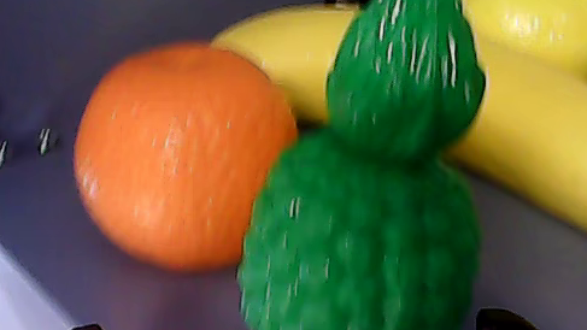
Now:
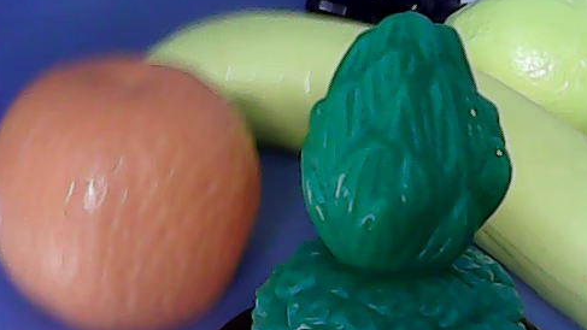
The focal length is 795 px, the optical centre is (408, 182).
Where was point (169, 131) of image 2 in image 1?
[223, 92]
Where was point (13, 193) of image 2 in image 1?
[110, 154]
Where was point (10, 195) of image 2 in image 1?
[107, 157]
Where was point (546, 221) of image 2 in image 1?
[536, 139]
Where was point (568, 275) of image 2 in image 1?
[559, 181]
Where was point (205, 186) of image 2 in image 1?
[255, 131]
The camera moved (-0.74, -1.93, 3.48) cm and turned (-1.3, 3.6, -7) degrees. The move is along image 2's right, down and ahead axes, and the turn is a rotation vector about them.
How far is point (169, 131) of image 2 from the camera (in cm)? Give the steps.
In image 1: (223, 92)
Lens distortion: small
Without the rotation = (223, 92) rotated by (1.3, -3.6, 7) degrees = (183, 47)
Parallax in y = 47 - 131 = -84 px
Pixels from centre = 47 - 182 = -135 px
Depth = (focal length * move down - pixels from centre * move ahead) / parallax = (795 * (-1.93) - (-135) * 3.48) / (-84) = (-1534.35 - (-469.8)) / (-84) = -1064.55 / (-84) = 12.7 cm
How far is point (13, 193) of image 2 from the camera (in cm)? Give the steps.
In image 1: (110, 154)
Lens distortion: too large to triangulate
Estimated depth: about 12.3 cm
